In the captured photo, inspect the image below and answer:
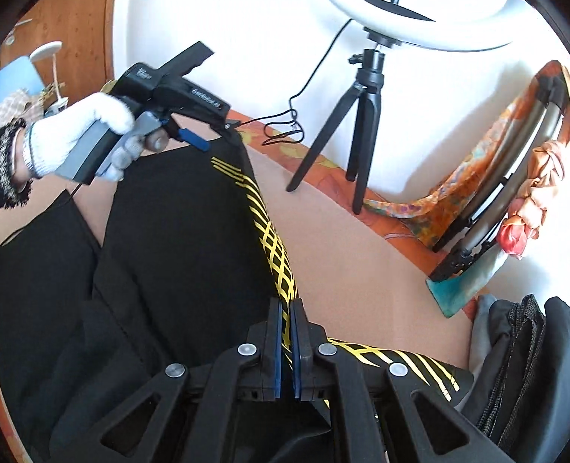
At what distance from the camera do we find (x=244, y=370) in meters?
0.069

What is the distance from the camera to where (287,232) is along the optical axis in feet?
0.827

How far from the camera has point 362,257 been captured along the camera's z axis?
0.245 meters

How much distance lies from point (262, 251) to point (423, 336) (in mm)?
193

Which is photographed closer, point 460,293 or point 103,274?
point 103,274

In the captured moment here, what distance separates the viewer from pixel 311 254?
23.8cm

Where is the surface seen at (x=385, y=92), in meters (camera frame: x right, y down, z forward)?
(0.136, -0.190, 0.252)

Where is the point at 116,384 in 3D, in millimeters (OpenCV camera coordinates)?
(-126, 113, 109)

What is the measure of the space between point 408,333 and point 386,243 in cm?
11.3

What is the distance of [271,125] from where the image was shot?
0.424 m

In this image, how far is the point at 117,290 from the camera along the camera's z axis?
152 millimetres

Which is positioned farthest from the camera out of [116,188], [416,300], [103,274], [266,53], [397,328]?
[266,53]

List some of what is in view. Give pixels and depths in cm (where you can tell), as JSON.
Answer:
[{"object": "peach blanket", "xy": [354, 253], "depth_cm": 24.8}, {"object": "black tripod", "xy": [358, 118], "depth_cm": 23.7}, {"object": "ring light", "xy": [410, 16]}]

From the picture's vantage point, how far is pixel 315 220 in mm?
271

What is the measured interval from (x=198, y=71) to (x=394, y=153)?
1.839ft

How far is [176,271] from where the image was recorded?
7.81 inches

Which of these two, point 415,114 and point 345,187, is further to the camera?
point 345,187

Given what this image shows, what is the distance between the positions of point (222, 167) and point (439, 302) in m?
0.328
